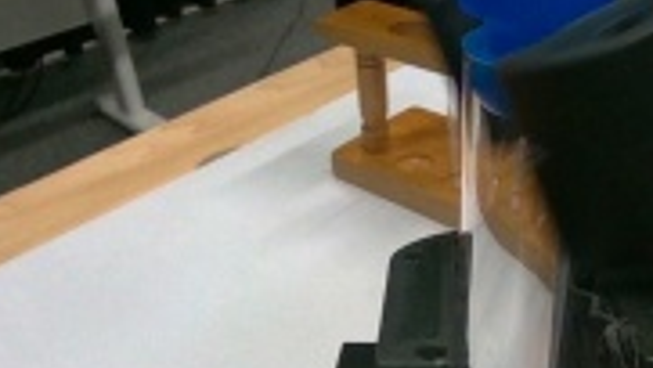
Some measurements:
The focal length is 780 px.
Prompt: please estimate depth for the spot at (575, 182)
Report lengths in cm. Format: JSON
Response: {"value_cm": 7.0}

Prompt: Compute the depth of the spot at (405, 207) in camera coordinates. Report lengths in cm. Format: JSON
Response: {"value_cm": 39.0}

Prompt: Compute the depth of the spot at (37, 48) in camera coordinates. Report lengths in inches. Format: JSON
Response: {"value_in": 86.3}

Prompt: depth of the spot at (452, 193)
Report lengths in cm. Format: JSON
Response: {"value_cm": 37.1}

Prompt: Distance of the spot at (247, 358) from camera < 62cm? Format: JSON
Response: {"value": true}

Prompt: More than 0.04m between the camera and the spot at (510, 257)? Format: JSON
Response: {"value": true}

